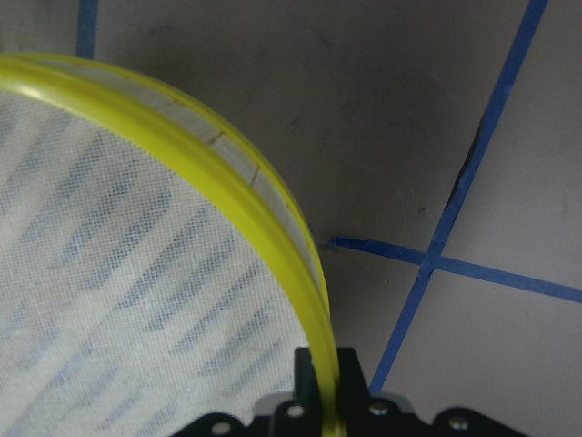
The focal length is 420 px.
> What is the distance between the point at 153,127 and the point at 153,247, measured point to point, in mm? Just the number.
61
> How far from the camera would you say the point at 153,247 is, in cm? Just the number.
15
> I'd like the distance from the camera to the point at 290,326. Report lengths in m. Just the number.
0.15
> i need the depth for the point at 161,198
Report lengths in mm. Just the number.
139
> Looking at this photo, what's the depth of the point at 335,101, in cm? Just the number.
25
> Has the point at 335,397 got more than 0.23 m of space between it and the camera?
nope
